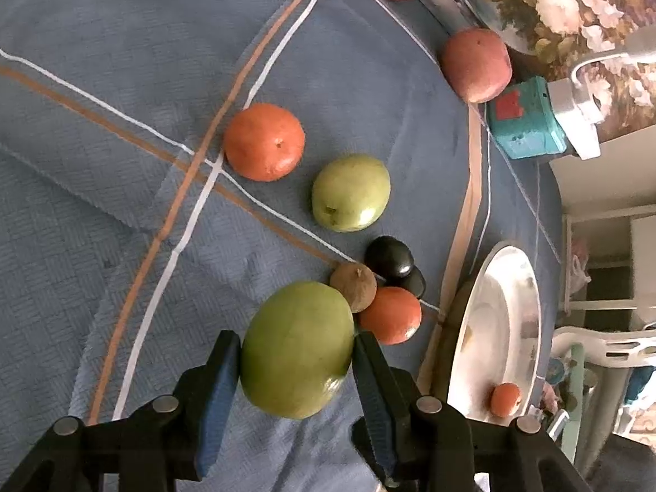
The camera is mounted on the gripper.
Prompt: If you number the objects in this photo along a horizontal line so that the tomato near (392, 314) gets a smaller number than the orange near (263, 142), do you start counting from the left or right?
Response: right

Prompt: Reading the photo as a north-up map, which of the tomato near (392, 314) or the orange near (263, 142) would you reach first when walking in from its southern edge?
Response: the tomato

